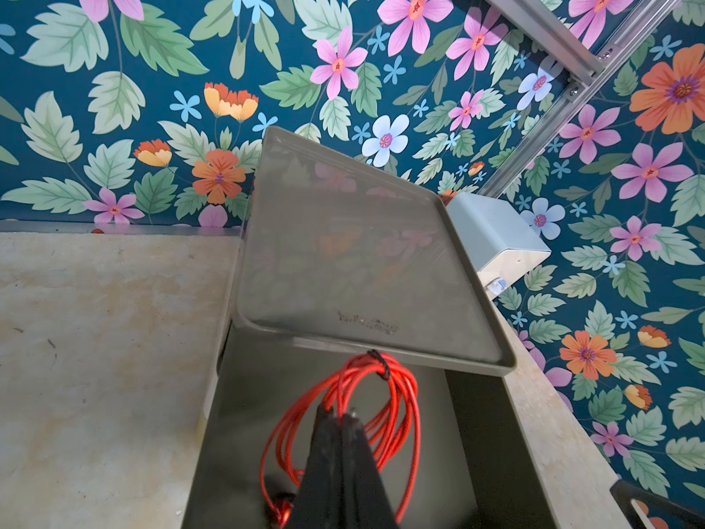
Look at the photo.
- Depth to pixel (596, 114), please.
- around 0.585 m
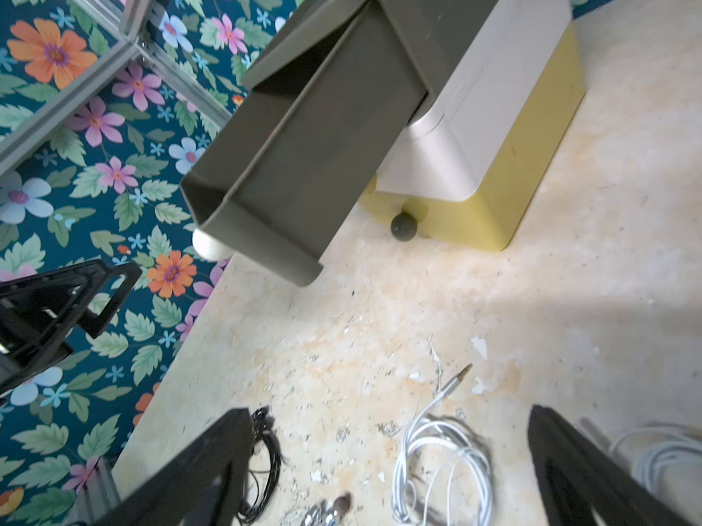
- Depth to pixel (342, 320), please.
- around 0.363 m
